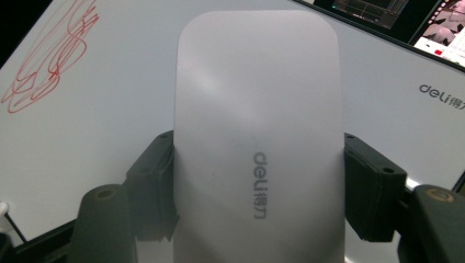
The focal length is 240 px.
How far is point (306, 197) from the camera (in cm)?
8.0
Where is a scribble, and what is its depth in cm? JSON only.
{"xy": [52, 54], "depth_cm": 24.8}
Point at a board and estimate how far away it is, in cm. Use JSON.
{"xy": [110, 99], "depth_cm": 21.5}
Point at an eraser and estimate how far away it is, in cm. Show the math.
Location: (258, 136)
Edges: (174, 136), (343, 136)
Apparent span = 343 - 174 = 169 px
True span: about 6.0 cm
Depth = focal length * true span / apparent span = 240 * 6.0 / 169 = 8.5 cm
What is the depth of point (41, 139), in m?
0.225
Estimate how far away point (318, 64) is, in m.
0.086
